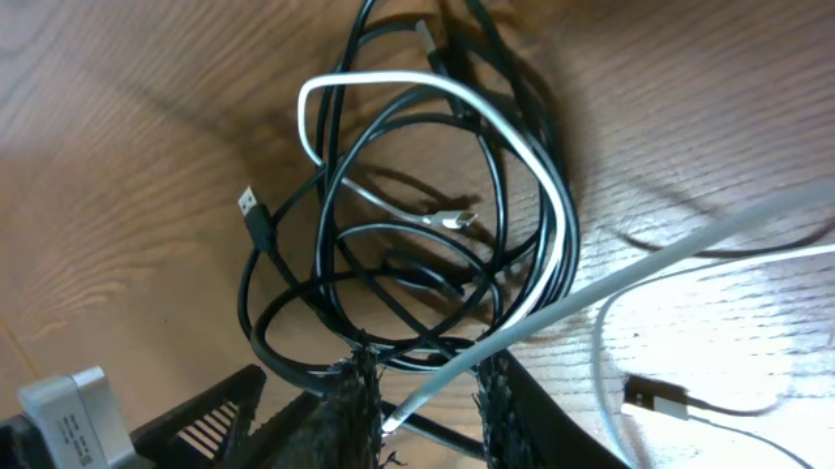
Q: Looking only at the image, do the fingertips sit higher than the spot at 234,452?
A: yes
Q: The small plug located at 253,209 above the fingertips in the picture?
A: yes
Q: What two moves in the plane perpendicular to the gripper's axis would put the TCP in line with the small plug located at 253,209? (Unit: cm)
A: left by 10.2 centimetres, down by 2.6 centimetres
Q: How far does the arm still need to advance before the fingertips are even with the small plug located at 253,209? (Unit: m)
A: approximately 0.177 metres
